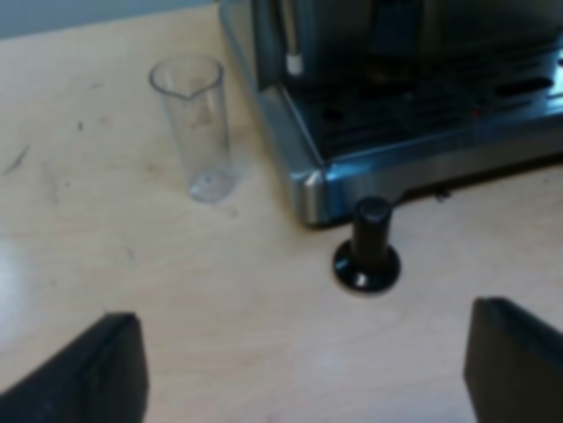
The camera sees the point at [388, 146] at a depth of 15.9 inches.
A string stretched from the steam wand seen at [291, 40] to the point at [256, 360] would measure 9.6 inches.
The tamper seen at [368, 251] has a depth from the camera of 14.4 inches.
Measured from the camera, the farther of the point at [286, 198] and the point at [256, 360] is the point at [286, 198].
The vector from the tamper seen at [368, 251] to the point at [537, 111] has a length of 7.5 inches.
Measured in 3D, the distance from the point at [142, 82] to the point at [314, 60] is 8.4 inches.
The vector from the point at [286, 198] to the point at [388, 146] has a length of 3.9 inches.
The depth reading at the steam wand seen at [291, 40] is 16.5 inches.
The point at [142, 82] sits 22.4 inches from the camera.
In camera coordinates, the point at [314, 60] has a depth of 17.9 inches.
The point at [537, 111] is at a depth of 16.9 inches.
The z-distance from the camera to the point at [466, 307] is 14.8 inches.
